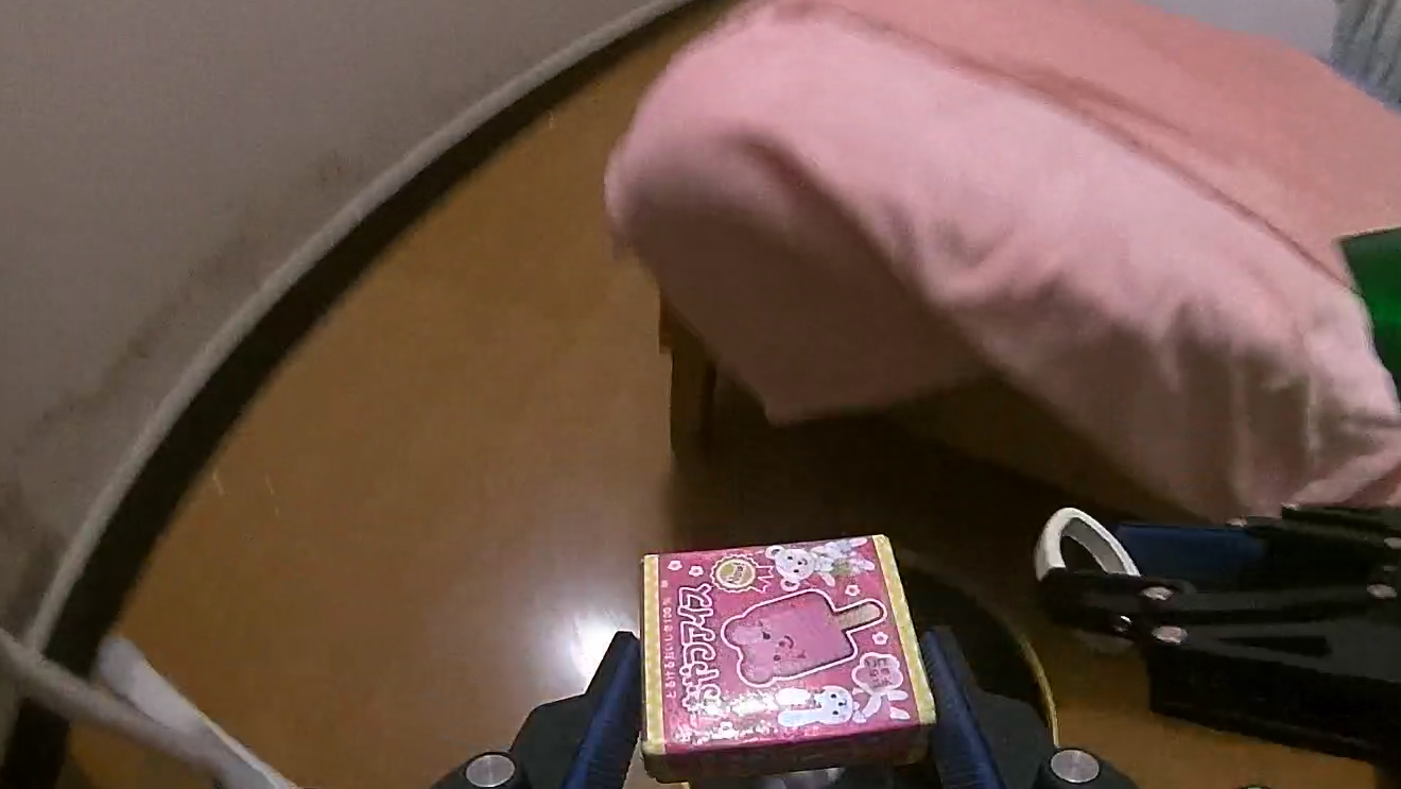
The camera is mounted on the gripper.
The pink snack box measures 0.049 meters across.
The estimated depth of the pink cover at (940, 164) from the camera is 0.372 meters.
